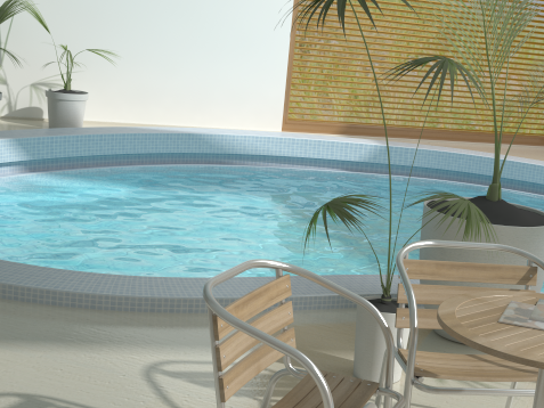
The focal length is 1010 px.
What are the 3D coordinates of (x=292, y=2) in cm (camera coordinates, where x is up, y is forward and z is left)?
(223, 1138, -24)

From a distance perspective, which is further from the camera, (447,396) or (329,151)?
(329,151)

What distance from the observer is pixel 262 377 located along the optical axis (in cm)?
424

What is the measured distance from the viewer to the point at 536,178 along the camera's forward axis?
1084 cm

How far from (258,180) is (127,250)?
3.20m

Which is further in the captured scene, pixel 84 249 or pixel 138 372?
pixel 84 249

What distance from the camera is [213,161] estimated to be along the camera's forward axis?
35.3 feet

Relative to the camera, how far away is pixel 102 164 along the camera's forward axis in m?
10.0

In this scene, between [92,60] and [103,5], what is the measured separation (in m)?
0.58

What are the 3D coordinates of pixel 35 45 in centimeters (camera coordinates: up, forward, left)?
(159, 1061, 235)

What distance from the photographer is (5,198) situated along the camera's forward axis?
8250mm

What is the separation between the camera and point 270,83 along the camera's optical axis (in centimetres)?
1151

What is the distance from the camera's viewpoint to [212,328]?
2.88 meters

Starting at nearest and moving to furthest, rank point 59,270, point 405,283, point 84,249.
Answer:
1. point 405,283
2. point 59,270
3. point 84,249

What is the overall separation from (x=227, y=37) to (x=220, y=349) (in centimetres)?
865

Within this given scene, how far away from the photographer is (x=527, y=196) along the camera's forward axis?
1072 cm

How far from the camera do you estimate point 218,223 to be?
8082 mm

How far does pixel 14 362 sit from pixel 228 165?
21.8ft

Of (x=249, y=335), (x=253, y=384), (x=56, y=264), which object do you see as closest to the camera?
(x=249, y=335)

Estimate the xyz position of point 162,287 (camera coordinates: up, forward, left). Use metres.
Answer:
(-0.42, 5.11, 0.54)

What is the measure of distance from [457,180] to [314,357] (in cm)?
702

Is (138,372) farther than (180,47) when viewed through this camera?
No

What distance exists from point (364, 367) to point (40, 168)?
19.2ft
